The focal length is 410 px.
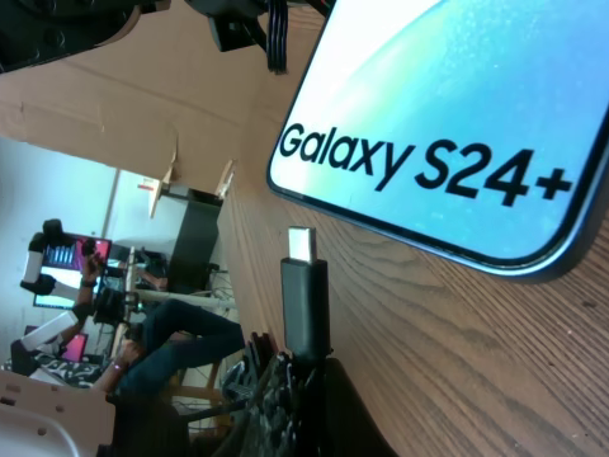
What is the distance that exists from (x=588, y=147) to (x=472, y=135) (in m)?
0.022

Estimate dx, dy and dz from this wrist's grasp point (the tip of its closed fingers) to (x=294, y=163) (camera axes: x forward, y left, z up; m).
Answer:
(0.031, 0.006, 0.054)

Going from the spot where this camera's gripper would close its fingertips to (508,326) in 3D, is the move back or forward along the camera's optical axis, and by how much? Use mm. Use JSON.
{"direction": "forward", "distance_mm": 107}

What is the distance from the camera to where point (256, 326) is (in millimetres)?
522

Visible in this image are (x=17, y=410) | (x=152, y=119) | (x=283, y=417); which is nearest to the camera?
(x=283, y=417)

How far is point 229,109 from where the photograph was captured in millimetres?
774

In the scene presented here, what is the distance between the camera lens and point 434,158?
0.295ft

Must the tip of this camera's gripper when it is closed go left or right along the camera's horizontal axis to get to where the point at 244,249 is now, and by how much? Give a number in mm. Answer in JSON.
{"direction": "left", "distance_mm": 95}

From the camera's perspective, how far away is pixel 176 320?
2013mm

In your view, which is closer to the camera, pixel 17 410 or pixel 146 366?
pixel 17 410

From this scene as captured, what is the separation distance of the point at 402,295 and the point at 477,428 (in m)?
0.096

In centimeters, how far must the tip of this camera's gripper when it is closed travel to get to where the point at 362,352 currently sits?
22.4

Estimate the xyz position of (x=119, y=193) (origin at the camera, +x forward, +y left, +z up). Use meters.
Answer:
(4.112, 1.819, 0.346)

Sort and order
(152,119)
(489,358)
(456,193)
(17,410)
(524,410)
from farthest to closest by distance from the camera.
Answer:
1. (152,119)
2. (17,410)
3. (489,358)
4. (524,410)
5. (456,193)

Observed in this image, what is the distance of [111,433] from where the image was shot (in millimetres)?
281

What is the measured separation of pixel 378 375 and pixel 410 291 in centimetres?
6.4

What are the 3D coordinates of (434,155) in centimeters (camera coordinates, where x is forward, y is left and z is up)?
(9.0, -2.9, 1.6)

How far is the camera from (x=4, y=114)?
0.667 meters

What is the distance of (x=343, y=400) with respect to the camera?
0.069 metres

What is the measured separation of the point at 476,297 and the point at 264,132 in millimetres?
518

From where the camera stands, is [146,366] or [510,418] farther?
[146,366]

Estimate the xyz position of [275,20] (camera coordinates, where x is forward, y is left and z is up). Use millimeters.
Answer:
(169, 12, 85)

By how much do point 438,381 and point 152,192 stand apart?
4303mm

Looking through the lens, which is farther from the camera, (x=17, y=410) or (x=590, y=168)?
(x=17, y=410)

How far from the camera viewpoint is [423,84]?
9.7 cm

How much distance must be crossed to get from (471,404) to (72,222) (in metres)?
4.465

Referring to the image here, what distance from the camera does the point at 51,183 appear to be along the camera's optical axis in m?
3.889
